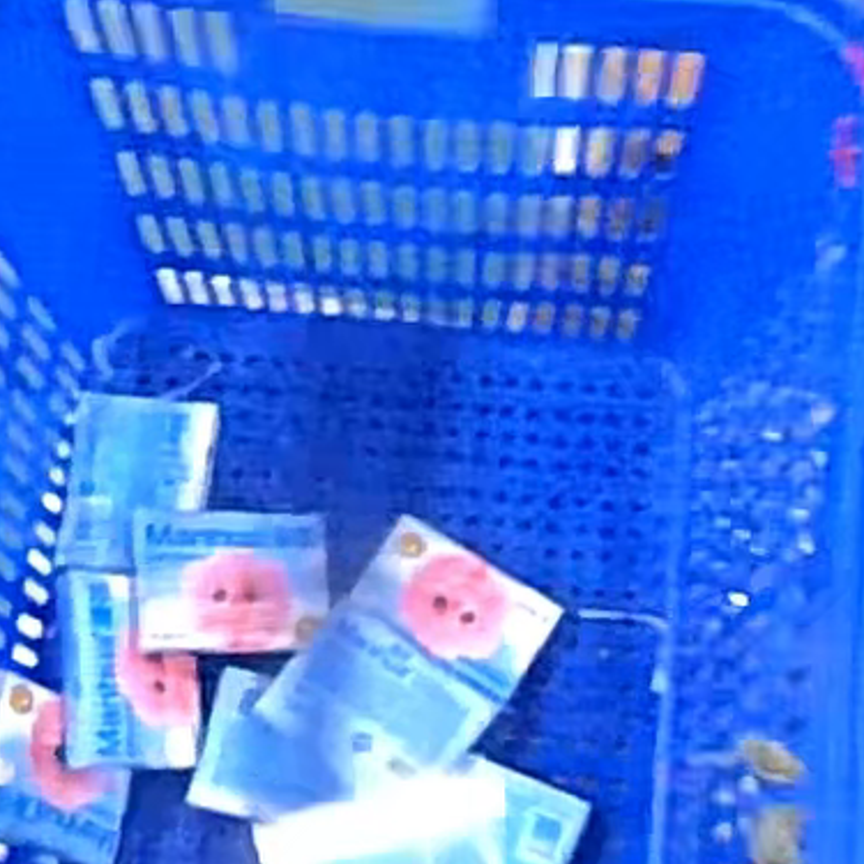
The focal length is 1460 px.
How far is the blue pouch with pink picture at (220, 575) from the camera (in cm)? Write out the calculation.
Edges: (134, 587), (329, 587)
Physical span: about 12.0 cm
Span in the image = 329 - 134 = 195 px
Distance from the camera = focal length * physical span / span in the image = 1460 * 12.0 / 195 = 89.8 cm
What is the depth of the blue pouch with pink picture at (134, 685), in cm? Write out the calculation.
Edges: (126, 575), (127, 771)
Physical span: about 11.8 cm
Span in the image = sqrt((127 - 126)^2 + (771 - 575)^2) = 196 px
Distance from the camera = focal length * physical span / span in the image = 1460 * 11.8 / 196 = 87.9 cm
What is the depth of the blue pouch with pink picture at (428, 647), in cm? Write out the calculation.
Edges: (476, 551), (273, 812)
Physical span: about 20.2 cm
Span in the image = sqrt((476 - 273)^2 + (812 - 551)^2) = 331 px
Distance from the camera = focal length * physical span / span in the image = 1460 * 20.2 / 331 = 89.1 cm
